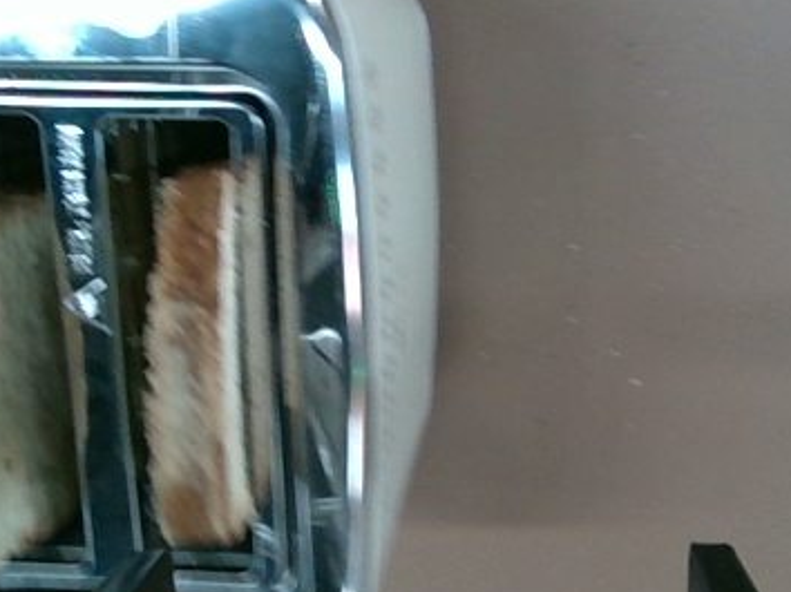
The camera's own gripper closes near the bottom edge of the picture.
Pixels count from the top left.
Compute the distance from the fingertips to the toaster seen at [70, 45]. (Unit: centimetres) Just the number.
15.6

